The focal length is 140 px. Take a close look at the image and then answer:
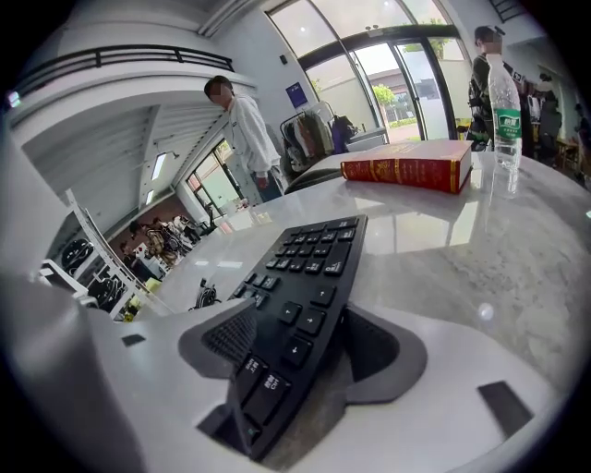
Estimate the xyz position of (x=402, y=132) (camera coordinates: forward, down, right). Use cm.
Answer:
(203.0, -199.2, 210.8)

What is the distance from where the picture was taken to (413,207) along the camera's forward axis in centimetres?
16.9

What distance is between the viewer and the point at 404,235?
141 mm

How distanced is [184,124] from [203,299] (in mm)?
3727

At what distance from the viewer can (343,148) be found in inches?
83.17

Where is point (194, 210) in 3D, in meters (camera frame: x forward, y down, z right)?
(5.183, -0.950, -4.383)

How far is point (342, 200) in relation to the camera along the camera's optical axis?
0.932 feet

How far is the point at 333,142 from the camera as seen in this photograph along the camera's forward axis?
2.11 metres

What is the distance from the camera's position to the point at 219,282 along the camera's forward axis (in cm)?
22.9

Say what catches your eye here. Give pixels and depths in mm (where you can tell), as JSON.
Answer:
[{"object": "bottle", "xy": [503, 103]}, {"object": "red book", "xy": [406, 171], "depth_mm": 204}]

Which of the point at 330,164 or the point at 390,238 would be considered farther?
the point at 330,164

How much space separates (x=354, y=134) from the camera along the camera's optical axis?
6.676 feet

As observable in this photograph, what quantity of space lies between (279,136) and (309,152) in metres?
0.96

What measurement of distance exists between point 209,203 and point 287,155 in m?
4.28

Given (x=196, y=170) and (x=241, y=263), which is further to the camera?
(x=196, y=170)

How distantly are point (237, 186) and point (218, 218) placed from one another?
1.70 metres

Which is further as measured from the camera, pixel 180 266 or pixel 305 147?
pixel 305 147

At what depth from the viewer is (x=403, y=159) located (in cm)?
19.8
